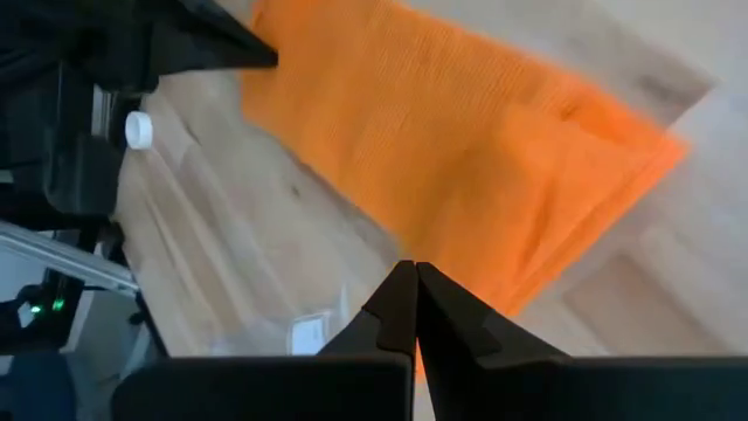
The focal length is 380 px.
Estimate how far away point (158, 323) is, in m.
0.365
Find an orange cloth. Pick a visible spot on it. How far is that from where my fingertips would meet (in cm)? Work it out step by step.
Where the fingertips would meet: at (415, 276), depth ≈ 10.9 cm
Orange cloth: at (492, 158), depth ≈ 15.4 cm
Forward = object depth − fingertip depth = 15.4 − 10.9 = 4.5 cm
Right of the fingertips ≈ 3.6 cm
Down from the fingertips ≈ -4.1 cm
Total distance = √(forward² + right² + down²) = √(4.5² + 3.6² + (-4.1)²) = 7.1 cm
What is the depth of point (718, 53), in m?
0.117
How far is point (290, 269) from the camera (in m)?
0.243
